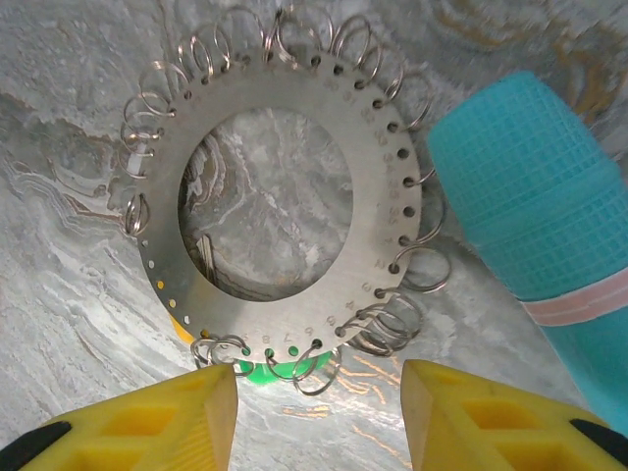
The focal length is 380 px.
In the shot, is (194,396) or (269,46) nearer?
(194,396)

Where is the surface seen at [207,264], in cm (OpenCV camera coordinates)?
(-5.3, 1.4, 18.8)

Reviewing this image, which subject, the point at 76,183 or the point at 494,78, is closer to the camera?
the point at 494,78

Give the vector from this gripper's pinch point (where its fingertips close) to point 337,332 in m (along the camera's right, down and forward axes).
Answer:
(0.008, 0.005, 0.070)

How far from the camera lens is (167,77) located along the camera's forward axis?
0.192m

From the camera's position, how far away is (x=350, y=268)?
16.1 centimetres

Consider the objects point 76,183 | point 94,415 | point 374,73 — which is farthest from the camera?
point 76,183

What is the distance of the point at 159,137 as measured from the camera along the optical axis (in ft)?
0.640

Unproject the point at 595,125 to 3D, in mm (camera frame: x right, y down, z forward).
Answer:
(98, -39, 132)

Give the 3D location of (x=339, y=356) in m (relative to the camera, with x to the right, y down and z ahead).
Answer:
(0.010, 0.053, 0.168)

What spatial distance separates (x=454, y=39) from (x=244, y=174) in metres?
0.104

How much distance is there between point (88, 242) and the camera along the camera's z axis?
0.708ft

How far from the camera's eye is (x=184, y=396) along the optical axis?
0.243 feet

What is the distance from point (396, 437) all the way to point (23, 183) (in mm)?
254

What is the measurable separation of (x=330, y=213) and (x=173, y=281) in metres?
0.084

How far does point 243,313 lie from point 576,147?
13.8cm

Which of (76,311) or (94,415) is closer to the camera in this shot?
(94,415)

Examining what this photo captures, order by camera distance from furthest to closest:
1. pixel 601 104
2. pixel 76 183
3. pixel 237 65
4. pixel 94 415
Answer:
pixel 76 183 > pixel 237 65 > pixel 601 104 > pixel 94 415

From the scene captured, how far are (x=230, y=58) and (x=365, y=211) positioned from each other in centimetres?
9.8

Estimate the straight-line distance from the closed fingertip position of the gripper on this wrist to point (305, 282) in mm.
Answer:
81

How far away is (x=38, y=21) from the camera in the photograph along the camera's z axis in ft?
0.725

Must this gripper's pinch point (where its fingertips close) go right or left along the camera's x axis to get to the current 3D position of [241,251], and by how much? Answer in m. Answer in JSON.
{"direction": "left", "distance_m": 0.036}

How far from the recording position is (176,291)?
0.607ft

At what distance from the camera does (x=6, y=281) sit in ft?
0.794

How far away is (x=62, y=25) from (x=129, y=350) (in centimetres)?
18.7

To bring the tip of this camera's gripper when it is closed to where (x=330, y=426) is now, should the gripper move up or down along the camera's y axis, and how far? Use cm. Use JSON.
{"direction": "down", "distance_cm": 5.0}

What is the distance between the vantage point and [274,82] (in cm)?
17.2
